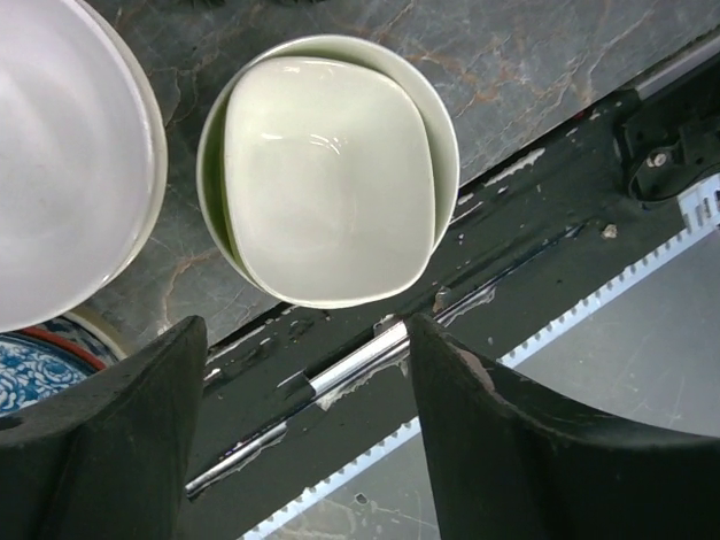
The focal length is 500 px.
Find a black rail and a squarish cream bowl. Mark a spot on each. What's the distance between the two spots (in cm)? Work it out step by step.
Black rail: pixel (529, 218), depth ≈ 32.0 cm
Squarish cream bowl: pixel (328, 178), depth ≈ 22.8 cm
Offset across the image ≈ 13.4 cm
Depth offset = 32.0 - 22.8 = 9.2 cm
Distance = sqrt(offset across the image^2 + depth offset^2) = sqrt(13.4^2 + 9.2^2) = 16.3 cm
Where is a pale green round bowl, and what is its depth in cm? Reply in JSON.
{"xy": [210, 184], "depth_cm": 19.8}
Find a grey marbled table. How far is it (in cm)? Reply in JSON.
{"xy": [529, 58], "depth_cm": 29.6}
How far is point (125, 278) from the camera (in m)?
0.26
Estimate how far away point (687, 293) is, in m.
0.37
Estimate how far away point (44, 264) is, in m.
0.17
